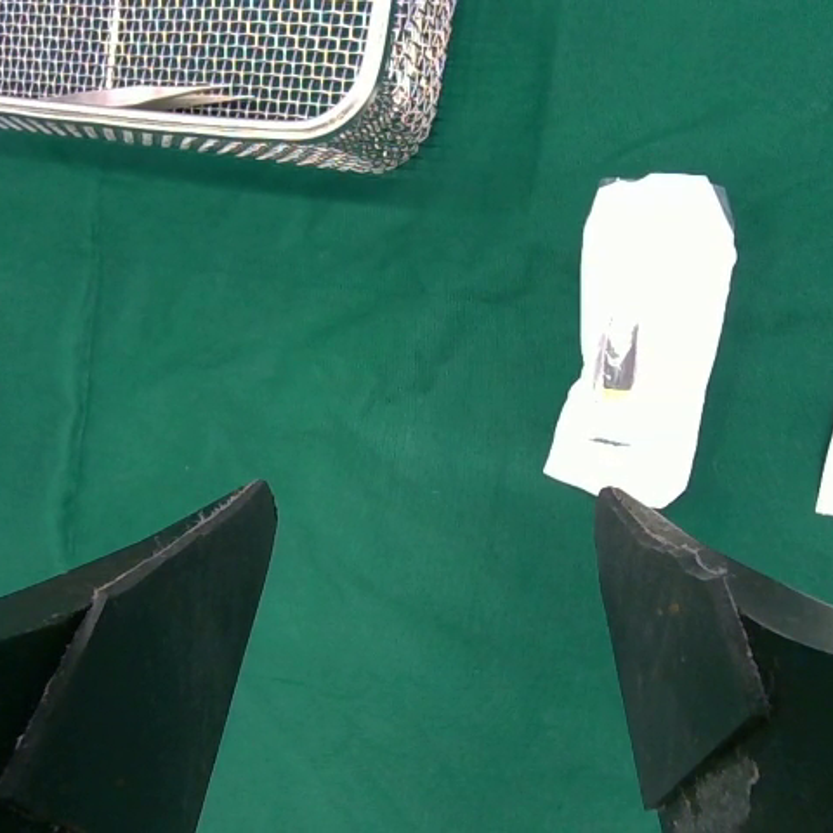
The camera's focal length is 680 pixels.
Along the viewing direction, how far away is the small white packet @ (658,233)? I need it in m. Roughly is fine.
approx. 0.23 metres

Determine the axial distance between the fingertips and the green cloth @ (144,330). I need it in m. Roughly is fine.
approx. 0.16 metres

So is the small white packet @ (658,233) left of the fingers, or right of them?
right

The green cloth @ (144,330) is on the left or the right of the end effector?
left

